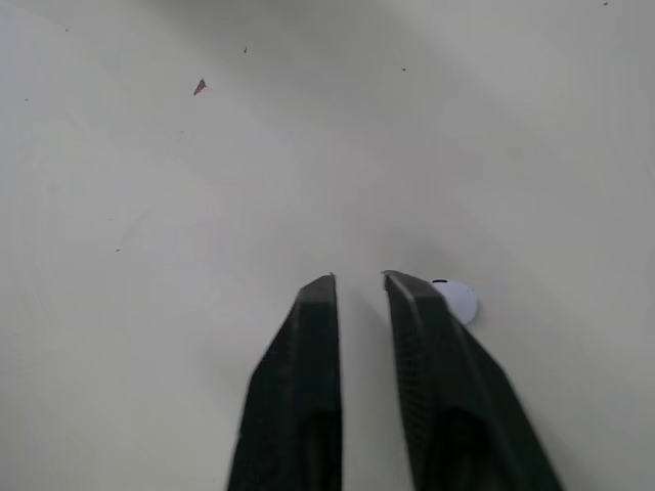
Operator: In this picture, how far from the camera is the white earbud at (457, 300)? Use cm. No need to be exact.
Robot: The depth of the white earbud at (457, 300) is 12 centimetres.
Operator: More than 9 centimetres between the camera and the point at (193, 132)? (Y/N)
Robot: Y
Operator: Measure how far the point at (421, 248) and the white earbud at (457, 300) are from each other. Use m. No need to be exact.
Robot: Measured in 3D, the distance from the point at (421, 248) to the white earbud at (457, 300) is 0.02 metres.
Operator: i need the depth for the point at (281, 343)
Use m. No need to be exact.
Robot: From the viewpoint of this photo, the point at (281, 343) is 0.07 metres away.
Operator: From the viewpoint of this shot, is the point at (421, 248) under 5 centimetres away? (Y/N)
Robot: N
